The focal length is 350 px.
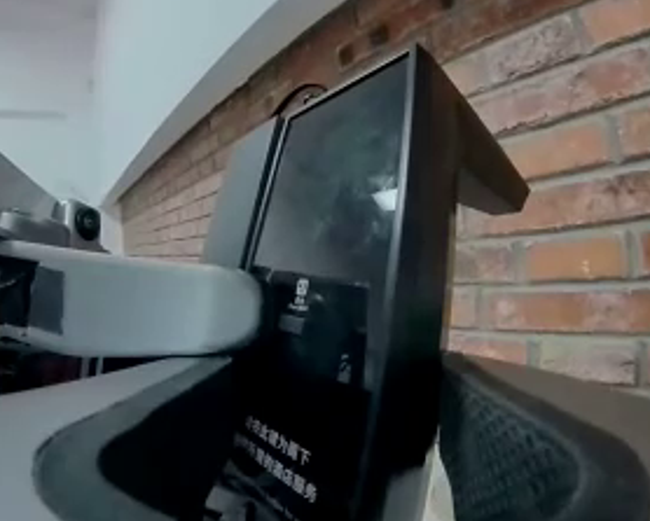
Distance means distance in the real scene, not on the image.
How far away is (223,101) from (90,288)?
0.91 metres

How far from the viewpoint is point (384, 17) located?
0.44m

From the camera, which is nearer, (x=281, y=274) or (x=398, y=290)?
(x=398, y=290)

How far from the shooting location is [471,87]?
378 mm

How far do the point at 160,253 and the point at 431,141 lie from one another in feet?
5.32

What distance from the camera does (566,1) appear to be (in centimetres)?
26.5

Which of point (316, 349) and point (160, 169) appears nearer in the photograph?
point (316, 349)

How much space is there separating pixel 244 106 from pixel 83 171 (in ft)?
6.90

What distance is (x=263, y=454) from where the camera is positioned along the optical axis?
0.12 meters

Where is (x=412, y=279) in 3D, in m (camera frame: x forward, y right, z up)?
(0.101, 0.025, -0.006)

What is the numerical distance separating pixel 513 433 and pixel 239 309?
3.04 inches

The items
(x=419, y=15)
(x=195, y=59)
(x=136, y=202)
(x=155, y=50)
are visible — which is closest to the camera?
(x=419, y=15)

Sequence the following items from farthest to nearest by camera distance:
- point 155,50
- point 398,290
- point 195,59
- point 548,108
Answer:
point 155,50 → point 195,59 → point 548,108 → point 398,290

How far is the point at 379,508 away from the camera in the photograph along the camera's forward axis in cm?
9.8

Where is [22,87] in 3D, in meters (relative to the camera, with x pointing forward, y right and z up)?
(1.901, -2.240, 1.143)

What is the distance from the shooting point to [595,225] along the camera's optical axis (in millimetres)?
310

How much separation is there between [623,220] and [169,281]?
0.39 metres

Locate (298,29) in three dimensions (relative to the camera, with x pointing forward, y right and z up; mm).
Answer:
(506, -47, 384)

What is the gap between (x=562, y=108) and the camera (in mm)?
306

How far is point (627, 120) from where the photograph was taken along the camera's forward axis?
0.26 m

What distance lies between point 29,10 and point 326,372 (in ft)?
11.43

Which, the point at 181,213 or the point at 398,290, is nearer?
the point at 398,290

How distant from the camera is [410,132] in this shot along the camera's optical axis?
3.92 inches
